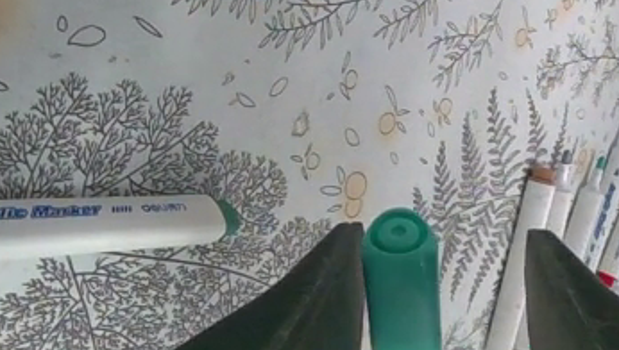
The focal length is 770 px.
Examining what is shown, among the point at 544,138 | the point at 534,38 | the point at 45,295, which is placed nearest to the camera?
the point at 45,295

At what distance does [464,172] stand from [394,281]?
190mm

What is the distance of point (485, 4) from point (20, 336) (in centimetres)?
19.3

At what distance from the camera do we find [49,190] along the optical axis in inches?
7.28

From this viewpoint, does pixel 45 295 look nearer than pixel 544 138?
Yes

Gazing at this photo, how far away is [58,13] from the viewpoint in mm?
174

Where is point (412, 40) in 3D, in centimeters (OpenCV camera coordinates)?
(3.6, -4.6, 26.1)

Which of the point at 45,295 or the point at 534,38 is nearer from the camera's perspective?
the point at 45,295

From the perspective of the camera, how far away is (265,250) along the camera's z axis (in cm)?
23.9

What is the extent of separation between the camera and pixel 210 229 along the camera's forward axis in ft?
0.670

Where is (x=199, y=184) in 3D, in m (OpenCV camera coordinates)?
(-0.028, 0.002, 0.214)

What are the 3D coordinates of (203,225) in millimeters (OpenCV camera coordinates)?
(-26, 13, 203)

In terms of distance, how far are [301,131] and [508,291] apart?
177mm

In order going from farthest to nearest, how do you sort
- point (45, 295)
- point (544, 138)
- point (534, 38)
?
point (544, 138) > point (534, 38) > point (45, 295)

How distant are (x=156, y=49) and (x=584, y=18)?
9.21 inches

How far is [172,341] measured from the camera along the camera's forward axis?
223mm

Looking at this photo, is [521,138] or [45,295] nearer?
[45,295]

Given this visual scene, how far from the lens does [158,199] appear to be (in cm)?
19.9

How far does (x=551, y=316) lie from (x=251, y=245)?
142 mm

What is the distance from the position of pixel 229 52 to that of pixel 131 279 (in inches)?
2.49

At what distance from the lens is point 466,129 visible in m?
0.302

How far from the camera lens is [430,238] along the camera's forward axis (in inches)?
4.94

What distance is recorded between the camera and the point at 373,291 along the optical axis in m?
0.129
